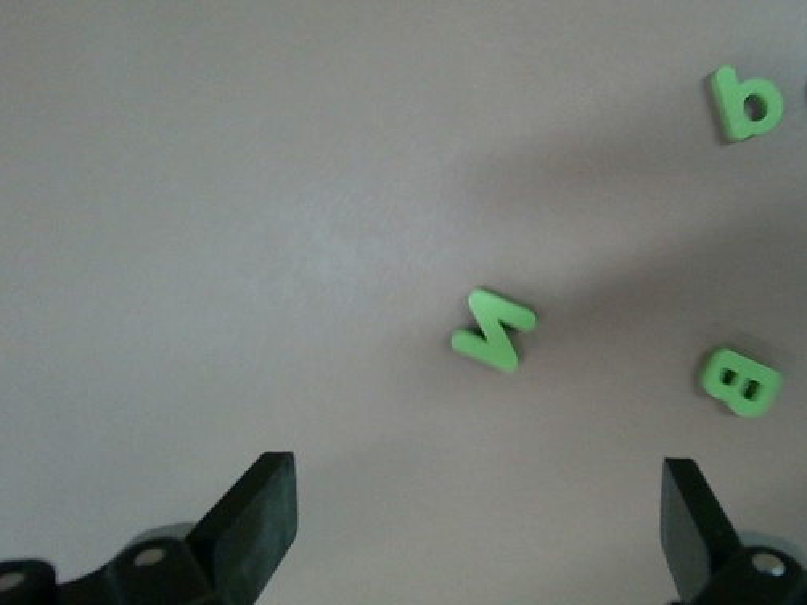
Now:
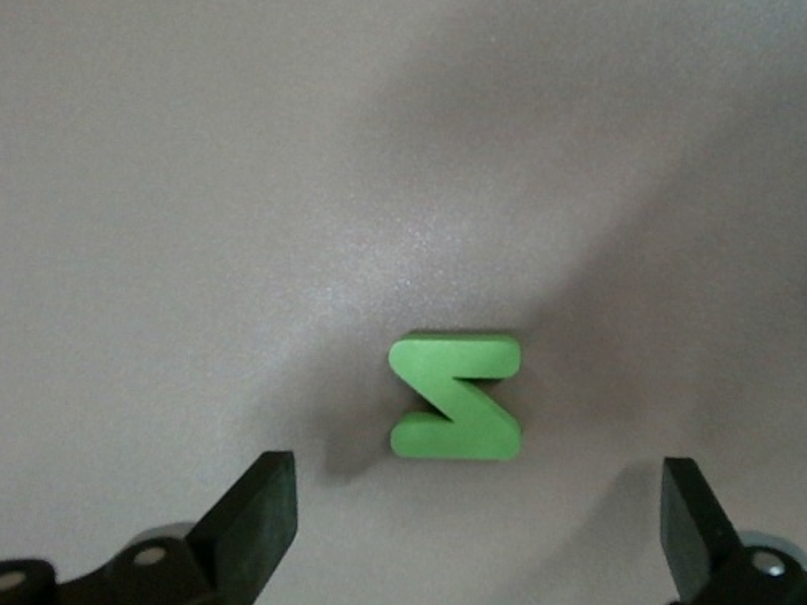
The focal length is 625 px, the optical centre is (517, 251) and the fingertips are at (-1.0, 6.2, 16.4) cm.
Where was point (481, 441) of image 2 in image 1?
[497, 358]
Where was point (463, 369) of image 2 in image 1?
[505, 316]
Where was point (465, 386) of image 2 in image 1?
[500, 327]
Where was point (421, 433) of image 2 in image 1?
[468, 341]
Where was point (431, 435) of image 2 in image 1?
[473, 344]
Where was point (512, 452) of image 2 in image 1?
[511, 370]
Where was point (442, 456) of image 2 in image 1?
[475, 357]
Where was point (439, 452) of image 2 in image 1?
[474, 355]
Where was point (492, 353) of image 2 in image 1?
[522, 315]
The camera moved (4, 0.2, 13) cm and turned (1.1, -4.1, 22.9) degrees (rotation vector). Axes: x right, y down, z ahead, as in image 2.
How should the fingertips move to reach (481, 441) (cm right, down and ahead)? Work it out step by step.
In image 1: (497, 358)
Lens distortion: small
Without the rotation = (497, 358) rotated by (-1.1, 4.1, -22.9) degrees = (586, 361)
Shift in x = 586 - 481 = 105 px
Pixels from centre = 586 - 517 = 69 px
Depth = (focal length * move right - pixels from centre * move ahead) / shift = (625 * 4 - 69 * 13) / 105 = (2500 - 897) / 105 = 1603 / 105 = 15.3 cm
Right of the camera = (x - centre x) * depth / focal length = (481 - 517) * 15.3 / 625 = -0.9 cm
Down from the camera = (y - centre y) * depth / focal length = (441 - 251) * 15.3 / 625 = 4.7 cm
Offset = (right, down, depth) - fingertips = (-0.9, 4.7, 15.3) - (-1.0, 6.2, 16.4) = (0.1, -1.5, -1.1) cm
Between the fingers? maybe
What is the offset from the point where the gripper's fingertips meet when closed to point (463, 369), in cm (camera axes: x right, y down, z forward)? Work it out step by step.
In image 1: (505, 316)
Lens distortion: small
Without the rotation = (505, 316) rotated by (-1.1, 4.1, -22.9) degrees = (577, 319)
Shift in x = 577 - 463 = 114 px
Pixels from centre = 577 - 517 = 60 px
Depth = (focal length * move right - pixels from centre * move ahead) / shift = (625 * 4 - 60 * 13) / 114 = (2500 - 780) / 114 = 1720 / 114 = 15.1 cm
Right of the camera = (x - centre x) * depth / focal length = (463 - 517) * 15.1 / 625 = -1.3 cm
Down from the camera = (y - centre y) * depth / focal length = (369 - 251) * 15.1 / 625 = 2.9 cm
Offset = (right, down, depth) - fingertips = (-1.3, 2.9, 15.1) - (-1.0, 6.2, 16.4) = (-0.3, -3.3, -1.3) cm
Between the fingers? no
